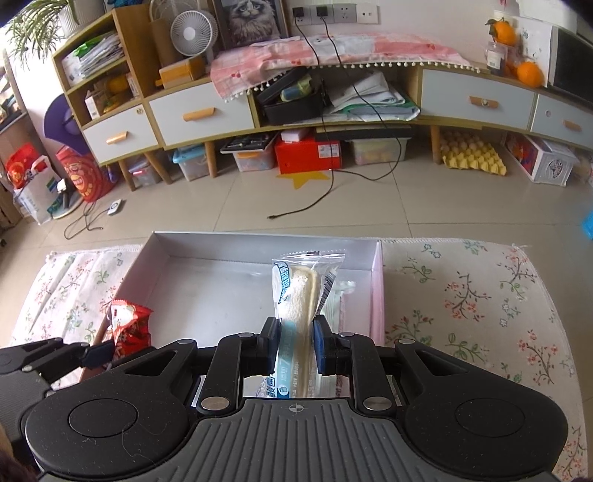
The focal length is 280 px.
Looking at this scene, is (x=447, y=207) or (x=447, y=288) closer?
(x=447, y=288)

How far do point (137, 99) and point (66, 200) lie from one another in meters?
0.879

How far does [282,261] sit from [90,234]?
1214 mm

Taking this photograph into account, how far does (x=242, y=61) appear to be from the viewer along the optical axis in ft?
2.275

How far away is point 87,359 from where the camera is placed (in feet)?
0.501

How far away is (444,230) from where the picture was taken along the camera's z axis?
718 mm

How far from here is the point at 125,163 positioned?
1006 millimetres

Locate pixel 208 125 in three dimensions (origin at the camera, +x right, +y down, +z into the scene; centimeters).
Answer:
(-30.7, -44.6, 84.2)

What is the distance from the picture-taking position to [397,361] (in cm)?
8.2

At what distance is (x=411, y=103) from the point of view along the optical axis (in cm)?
72.6

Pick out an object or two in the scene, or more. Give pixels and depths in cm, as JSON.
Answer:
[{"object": "long low cabinet", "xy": [208, 115], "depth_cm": 80.3}, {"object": "tiled floor", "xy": [241, 208], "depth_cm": 89.5}]

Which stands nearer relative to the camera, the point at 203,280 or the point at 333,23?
the point at 203,280

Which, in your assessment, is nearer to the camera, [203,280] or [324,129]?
[203,280]

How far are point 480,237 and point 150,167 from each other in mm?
1261

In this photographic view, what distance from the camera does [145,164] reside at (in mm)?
1012

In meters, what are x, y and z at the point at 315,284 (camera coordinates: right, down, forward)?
(0.009, 0.015, 0.141)

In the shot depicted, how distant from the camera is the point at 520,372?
6.80 inches

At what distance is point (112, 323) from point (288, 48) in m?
0.850
